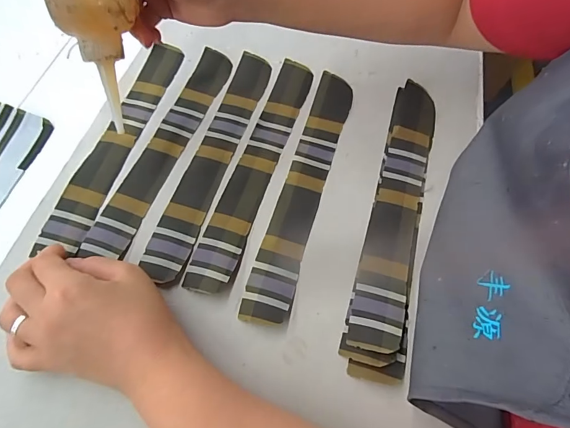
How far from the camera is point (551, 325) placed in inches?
6.75

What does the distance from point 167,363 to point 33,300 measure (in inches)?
3.70

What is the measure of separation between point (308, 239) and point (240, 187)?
0.078 meters

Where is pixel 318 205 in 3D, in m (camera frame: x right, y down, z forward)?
(0.029, -0.007, 0.319)

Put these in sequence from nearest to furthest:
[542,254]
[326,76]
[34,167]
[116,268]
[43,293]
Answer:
[542,254], [43,293], [116,268], [34,167], [326,76]

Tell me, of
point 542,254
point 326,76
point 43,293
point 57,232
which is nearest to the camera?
point 542,254

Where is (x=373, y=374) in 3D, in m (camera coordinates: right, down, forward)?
(0.061, 0.111, 0.253)

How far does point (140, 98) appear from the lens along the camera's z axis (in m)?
0.360

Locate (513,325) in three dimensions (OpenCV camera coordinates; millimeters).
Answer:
(113, 55, 185)

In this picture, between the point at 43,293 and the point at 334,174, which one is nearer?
the point at 43,293

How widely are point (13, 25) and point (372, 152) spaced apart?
16.77 inches

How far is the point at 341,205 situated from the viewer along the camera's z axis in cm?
31.9

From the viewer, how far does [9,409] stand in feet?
0.771

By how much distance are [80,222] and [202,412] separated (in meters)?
0.189

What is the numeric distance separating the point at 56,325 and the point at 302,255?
0.583 ft

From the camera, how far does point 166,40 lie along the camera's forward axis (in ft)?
1.290

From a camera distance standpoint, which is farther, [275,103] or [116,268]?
[275,103]

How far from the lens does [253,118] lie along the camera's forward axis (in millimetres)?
358

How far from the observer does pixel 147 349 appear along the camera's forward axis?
0.210 m

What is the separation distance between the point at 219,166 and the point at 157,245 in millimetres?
92

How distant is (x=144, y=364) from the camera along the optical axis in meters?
0.209

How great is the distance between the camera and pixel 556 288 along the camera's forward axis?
17.7 centimetres

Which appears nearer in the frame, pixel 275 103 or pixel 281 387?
pixel 281 387
